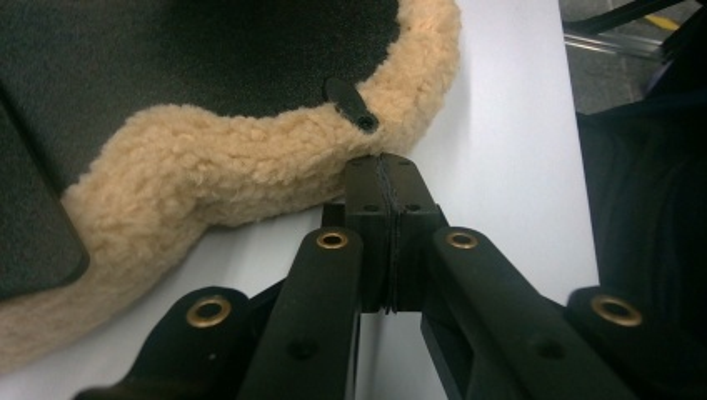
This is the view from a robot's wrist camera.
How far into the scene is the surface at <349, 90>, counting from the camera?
11 cm, roughly.

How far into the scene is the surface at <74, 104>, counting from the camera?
11 cm, roughly.

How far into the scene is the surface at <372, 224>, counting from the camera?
8 cm, roughly.

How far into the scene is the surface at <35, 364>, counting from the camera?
9 cm, roughly.

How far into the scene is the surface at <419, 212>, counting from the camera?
8 cm, roughly.

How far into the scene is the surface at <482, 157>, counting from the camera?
13 cm, roughly.

